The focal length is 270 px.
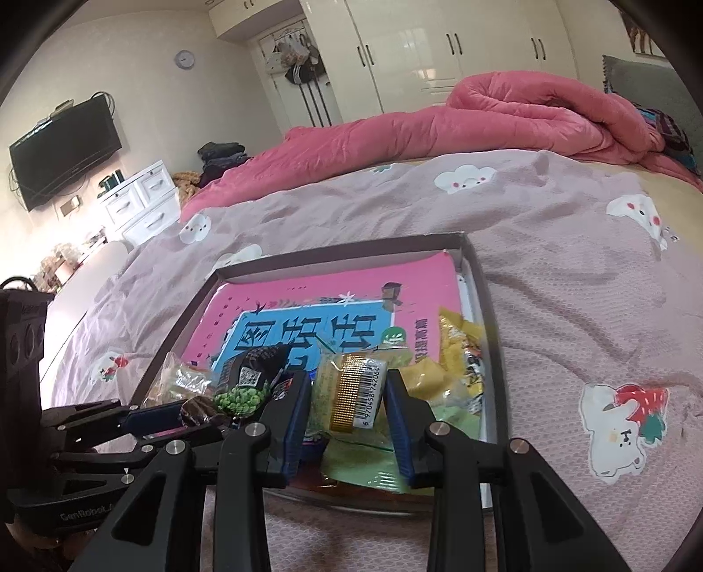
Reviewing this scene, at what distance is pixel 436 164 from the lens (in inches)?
15.37

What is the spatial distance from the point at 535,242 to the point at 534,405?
0.153 metres

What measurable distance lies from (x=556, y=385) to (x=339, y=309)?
0.189m

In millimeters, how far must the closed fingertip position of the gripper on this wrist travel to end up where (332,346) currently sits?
87

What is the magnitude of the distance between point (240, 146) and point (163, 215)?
42.53 inches

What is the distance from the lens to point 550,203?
9.53 inches

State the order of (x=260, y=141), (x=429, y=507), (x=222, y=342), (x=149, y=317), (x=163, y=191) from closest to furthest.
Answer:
(x=429, y=507), (x=222, y=342), (x=149, y=317), (x=163, y=191), (x=260, y=141)

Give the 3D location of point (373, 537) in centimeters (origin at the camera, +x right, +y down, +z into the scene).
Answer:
(1.4, 12.5, 10.6)

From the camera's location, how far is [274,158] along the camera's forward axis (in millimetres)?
718

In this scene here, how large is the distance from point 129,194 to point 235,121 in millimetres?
1674

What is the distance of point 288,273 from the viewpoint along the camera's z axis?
304mm

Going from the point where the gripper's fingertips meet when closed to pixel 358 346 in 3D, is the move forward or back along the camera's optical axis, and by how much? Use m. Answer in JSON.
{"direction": "forward", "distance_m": 0.079}

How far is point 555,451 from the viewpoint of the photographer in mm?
104

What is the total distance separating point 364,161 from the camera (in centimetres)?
60.0

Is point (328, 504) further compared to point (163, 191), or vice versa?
point (163, 191)

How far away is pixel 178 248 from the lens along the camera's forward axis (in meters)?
0.512

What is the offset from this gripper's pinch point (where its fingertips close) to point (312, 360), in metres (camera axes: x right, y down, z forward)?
(-0.030, 0.005, 0.081)

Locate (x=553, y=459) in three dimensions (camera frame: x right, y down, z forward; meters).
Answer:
(0.116, 0.086, 0.101)

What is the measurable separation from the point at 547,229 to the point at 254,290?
339 mm

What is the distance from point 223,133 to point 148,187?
1293 millimetres

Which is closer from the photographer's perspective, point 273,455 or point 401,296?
point 273,455

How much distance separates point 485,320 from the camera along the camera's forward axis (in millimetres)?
168

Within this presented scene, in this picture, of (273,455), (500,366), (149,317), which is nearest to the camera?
(273,455)

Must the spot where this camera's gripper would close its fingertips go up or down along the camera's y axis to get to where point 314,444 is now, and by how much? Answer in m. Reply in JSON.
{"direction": "down", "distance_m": 0.032}

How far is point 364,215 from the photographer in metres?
0.351

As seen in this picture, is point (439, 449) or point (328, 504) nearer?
point (439, 449)

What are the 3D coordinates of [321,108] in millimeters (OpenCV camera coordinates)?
(-327, -2375, 2579)
